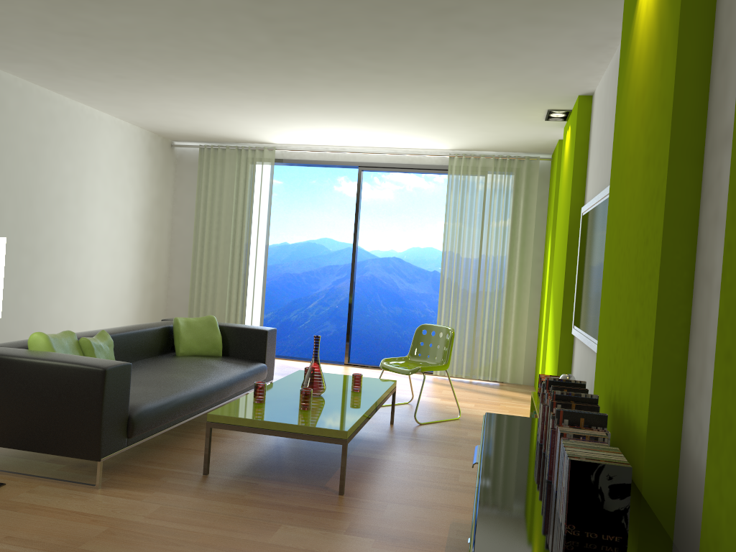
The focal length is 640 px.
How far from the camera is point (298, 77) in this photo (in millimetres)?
4878

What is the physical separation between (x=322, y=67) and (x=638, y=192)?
9.28 ft

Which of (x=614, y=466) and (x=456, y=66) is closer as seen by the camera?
(x=614, y=466)

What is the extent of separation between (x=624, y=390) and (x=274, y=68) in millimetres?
3453

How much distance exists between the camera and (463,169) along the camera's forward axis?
7.32 metres

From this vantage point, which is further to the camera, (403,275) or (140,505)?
(403,275)

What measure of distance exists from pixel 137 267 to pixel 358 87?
3872mm

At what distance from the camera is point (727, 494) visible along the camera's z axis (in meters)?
1.31

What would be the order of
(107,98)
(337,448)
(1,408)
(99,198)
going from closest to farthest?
(1,408) → (337,448) → (107,98) → (99,198)

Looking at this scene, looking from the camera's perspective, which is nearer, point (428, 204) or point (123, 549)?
point (123, 549)

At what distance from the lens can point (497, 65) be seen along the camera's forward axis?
4.26 metres

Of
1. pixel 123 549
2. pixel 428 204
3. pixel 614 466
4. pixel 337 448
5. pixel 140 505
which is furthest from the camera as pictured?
pixel 428 204

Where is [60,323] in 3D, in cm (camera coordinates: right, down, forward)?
(-301, 46, 625)

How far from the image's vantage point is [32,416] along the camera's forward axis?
10.8ft

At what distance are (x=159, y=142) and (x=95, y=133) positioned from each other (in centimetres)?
124

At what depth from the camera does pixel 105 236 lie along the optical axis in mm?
6854

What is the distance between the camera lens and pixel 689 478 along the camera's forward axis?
1.88 m

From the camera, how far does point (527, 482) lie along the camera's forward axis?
2.03 meters

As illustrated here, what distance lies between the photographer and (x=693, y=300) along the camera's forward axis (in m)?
1.97

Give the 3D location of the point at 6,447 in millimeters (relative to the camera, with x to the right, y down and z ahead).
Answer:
(-1892, 898, 3339)

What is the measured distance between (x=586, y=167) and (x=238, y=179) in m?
4.52

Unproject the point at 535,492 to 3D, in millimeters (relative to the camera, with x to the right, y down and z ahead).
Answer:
(512, 661, 1943)

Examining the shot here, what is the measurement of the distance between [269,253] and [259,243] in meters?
5.82
